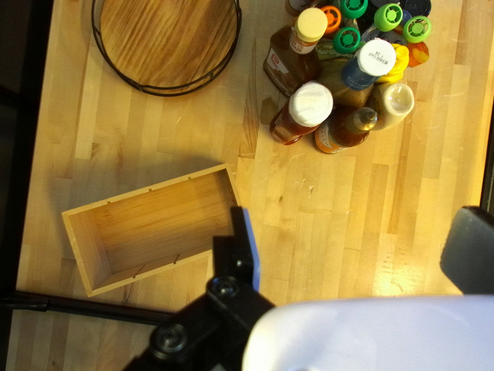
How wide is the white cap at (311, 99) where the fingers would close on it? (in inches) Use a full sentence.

The real width of the white cap at (311, 99) is roughly 2.3 inches.

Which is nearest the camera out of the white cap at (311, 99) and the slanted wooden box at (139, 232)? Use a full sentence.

Between the white cap at (311, 99) and the slanted wooden box at (139, 232), the one that comes first in depth is the white cap.

